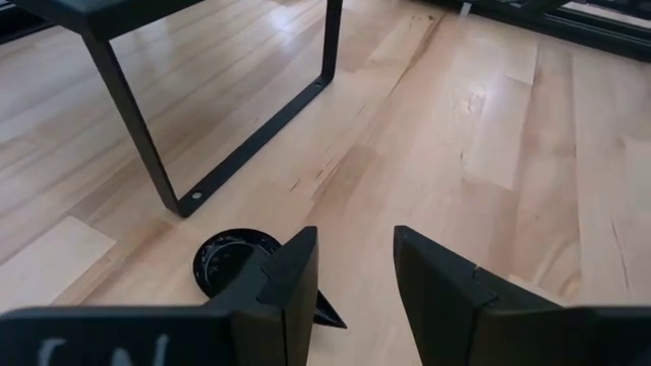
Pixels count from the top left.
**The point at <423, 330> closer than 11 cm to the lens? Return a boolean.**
true

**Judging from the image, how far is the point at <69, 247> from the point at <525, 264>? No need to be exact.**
approx. 30 cm

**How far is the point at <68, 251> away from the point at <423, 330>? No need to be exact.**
approx. 22 cm

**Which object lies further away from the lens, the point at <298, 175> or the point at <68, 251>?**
the point at <298, 175>

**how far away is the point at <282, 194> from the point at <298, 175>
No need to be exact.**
approx. 2 cm

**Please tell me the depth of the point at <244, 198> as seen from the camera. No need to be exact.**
approx. 24 cm

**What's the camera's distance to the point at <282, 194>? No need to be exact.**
approx. 25 cm

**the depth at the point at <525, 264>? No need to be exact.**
approx. 23 cm

